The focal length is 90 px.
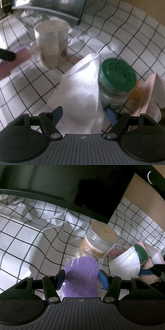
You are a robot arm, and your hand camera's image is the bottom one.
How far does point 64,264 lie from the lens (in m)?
0.221

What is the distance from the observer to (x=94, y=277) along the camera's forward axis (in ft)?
0.471

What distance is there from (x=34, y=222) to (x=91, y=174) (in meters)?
0.197

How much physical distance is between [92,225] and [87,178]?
0.408ft

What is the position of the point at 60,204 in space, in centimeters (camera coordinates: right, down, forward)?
(-6.0, -11.8, 23.7)

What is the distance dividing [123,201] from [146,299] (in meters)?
0.398

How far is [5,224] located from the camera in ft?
0.560

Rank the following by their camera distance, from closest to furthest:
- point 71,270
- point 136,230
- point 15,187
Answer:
point 71,270
point 15,187
point 136,230

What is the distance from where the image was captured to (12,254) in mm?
151

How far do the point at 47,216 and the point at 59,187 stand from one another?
0.412 ft

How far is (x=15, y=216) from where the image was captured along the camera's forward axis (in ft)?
0.754

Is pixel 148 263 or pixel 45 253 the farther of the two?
pixel 148 263

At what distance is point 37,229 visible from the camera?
19.9 centimetres

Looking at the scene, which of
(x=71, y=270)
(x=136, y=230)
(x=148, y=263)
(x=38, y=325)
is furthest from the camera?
(x=136, y=230)

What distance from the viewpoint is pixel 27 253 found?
0.165 meters

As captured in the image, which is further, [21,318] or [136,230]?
[136,230]

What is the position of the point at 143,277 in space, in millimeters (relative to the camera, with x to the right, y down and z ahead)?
(233, 111, 291)

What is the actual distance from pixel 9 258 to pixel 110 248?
0.210 meters

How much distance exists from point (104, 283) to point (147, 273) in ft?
0.786

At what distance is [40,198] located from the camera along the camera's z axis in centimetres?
22.3

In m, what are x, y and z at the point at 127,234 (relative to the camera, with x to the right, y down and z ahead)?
(0.198, -0.057, 0.382)

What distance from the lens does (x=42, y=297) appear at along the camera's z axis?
14.2 cm

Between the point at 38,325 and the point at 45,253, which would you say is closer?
the point at 38,325
